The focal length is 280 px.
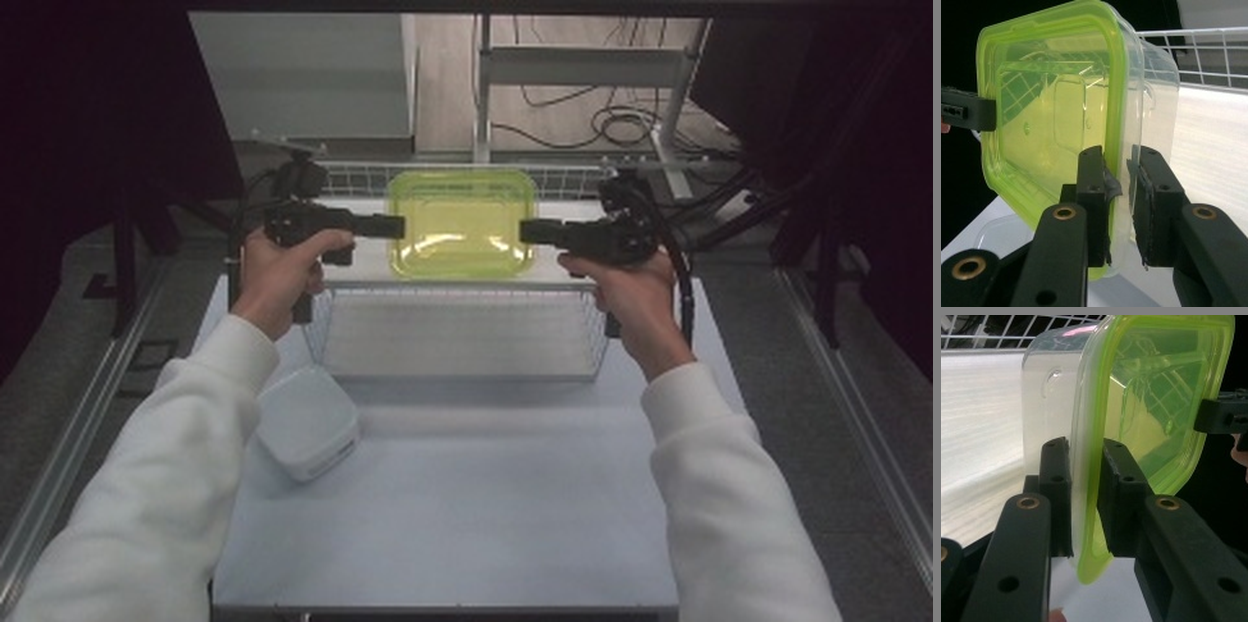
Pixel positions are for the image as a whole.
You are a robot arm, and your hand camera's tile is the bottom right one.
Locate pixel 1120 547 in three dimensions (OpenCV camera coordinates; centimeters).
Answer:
(0.8, 2.6, 9.3)

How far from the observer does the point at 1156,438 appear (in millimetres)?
216

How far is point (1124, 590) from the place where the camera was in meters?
0.44

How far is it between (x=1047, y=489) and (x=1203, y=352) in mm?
166

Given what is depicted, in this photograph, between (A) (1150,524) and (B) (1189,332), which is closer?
(A) (1150,524)

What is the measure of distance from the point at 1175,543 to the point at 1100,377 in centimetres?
5.9

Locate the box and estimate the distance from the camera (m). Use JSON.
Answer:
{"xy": [1151, 398], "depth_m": 0.196}

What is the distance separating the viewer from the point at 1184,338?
182 millimetres

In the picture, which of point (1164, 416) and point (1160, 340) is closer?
point (1160, 340)

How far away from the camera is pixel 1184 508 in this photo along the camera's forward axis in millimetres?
79

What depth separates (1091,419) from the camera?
0.10 m

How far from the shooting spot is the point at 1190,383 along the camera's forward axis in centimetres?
20.1

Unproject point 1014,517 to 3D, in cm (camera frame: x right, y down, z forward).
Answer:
(-2.0, 1.3, 6.9)

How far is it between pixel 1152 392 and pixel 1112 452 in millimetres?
106

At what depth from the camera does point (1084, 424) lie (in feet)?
0.33

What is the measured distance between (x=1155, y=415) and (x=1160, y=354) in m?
0.04

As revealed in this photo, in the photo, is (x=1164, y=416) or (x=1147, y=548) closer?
(x=1147, y=548)

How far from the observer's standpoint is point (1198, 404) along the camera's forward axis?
0.683ft
